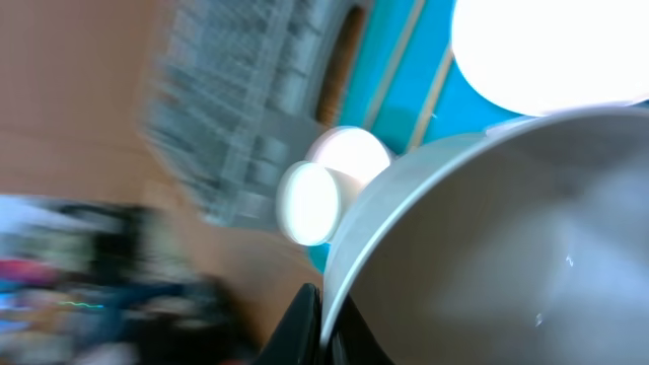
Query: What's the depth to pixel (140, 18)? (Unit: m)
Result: Somewhere near 0.761 metres.
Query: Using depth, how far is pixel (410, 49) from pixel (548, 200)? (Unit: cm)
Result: Close to 24.9 centimetres.
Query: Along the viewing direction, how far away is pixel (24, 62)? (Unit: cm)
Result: 65.7 centimetres.
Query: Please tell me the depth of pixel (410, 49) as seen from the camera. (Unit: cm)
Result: Depth: 32.6 centimetres.
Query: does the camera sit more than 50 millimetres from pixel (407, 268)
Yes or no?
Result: yes
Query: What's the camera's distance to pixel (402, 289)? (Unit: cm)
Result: The camera is 12.6 centimetres from pixel (402, 289).
